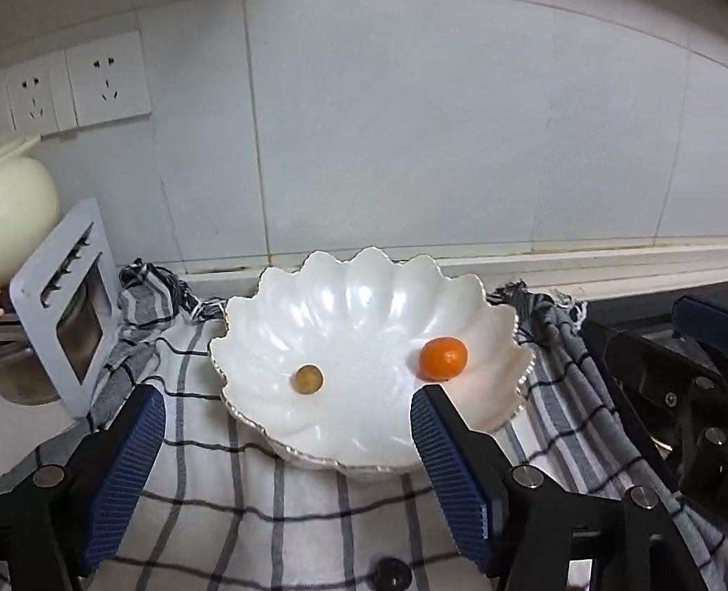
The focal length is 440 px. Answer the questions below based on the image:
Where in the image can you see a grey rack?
(67, 307)

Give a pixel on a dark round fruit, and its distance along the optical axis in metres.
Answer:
(393, 575), 0.249 metres

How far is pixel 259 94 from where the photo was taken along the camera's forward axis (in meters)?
0.39

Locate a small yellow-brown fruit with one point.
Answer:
(308,379)

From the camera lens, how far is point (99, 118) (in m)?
0.36

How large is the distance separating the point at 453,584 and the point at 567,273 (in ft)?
1.46

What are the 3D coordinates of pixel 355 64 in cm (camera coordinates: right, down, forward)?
(-0.1, -22.9, 39.0)

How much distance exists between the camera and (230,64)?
367mm

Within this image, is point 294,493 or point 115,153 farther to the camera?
point 115,153

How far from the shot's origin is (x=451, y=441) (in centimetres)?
9.5

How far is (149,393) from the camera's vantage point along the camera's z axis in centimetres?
10.2

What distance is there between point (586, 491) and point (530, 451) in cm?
7.0

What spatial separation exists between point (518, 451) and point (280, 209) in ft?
1.15

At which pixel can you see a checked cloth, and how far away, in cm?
(236, 512), 30.0 cm

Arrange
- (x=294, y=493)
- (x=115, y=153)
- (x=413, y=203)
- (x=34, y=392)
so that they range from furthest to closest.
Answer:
(x=413, y=203) → (x=115, y=153) → (x=34, y=392) → (x=294, y=493)

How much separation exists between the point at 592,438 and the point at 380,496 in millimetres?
200

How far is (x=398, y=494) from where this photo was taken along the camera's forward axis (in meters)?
0.32

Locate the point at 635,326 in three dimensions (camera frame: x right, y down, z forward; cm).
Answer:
(31.3, 3.7, 42.5)

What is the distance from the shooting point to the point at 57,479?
0.211 feet

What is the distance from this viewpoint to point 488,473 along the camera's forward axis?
0.08 m

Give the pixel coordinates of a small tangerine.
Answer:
(443,358)

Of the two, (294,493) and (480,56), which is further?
(480,56)

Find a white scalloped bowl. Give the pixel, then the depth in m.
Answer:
[364,307], 0.487 m
